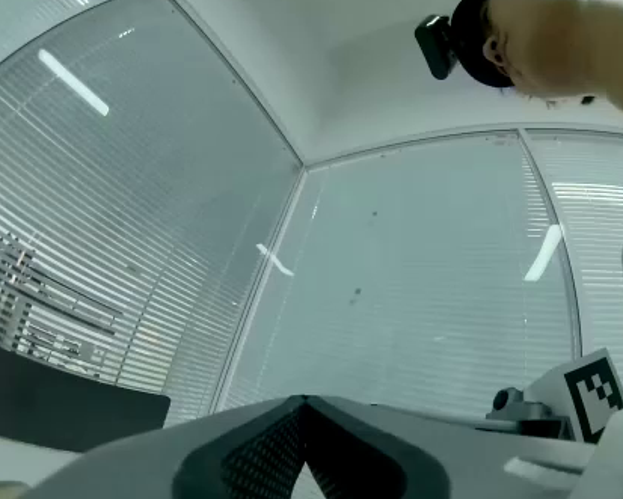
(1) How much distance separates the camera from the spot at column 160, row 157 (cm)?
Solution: ~73.2 centimeters
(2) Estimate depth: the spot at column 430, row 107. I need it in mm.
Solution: ~1318 millimeters
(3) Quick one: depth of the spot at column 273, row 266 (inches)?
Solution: ~44.7 inches
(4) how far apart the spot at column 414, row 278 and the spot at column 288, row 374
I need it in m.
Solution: ~0.592 meters
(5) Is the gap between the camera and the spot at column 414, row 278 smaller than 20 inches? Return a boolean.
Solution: false
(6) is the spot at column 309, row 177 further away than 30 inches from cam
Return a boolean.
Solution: true
